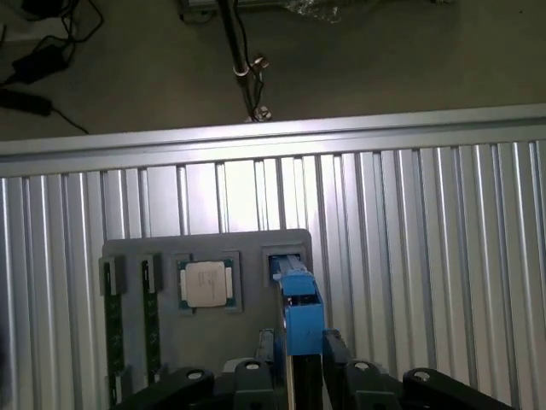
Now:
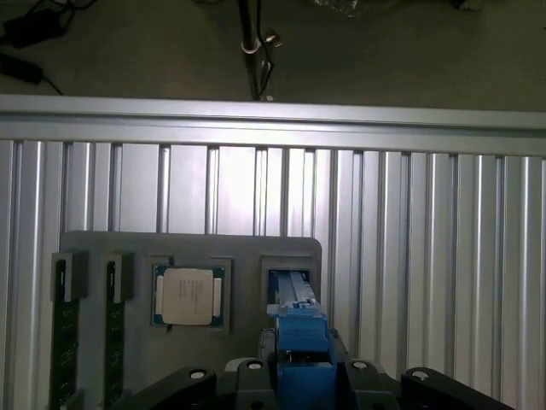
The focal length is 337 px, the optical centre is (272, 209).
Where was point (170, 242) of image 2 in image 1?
[189, 242]
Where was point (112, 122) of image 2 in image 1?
[135, 151]
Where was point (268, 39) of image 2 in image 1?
[256, 61]
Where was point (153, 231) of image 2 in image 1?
[178, 234]
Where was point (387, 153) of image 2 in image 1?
[361, 153]
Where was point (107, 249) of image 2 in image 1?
[140, 252]
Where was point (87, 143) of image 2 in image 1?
[118, 170]
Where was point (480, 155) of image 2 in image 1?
[438, 147]
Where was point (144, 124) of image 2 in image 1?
[161, 149]
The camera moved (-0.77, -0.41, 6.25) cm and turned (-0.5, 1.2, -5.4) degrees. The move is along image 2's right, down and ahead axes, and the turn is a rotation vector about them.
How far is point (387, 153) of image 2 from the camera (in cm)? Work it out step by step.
Same point in image 1: (361, 153)
Lens distortion: small
Without the rotation = (361, 153) rotated by (0.5, -1.2, 5.4) degrees = (359, 159)
Shift in x = 359 - 387 = -28 px
Pixels from centre = 359 - 272 = 87 px
Depth = (focal length * move right - pixels from centre * move ahead) / shift = (337 * (-0.77) - 87 * 6.25) / (-28) = (-259.49 - 543.75) / (-28) = -803.24 / (-28) = 28.7 cm
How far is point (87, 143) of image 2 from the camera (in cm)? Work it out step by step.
Same point in image 1: (118, 170)
Lens distortion: small
Without the rotation = (118, 170) rotated by (0.5, -1.2, 5.4) degrees = (114, 152)
Shift in x = 114 - 87 = 27 px
Pixels from centre = 114 - 272 = -158 px
Depth = (focal length * move right - pixels from centre * move ahead) / shift = (337 * (-0.77) - (-158) * 6.25) / 27 = (-259.49 - (-987.5)) / 27 = 728.01 / 27 = 27.0 cm
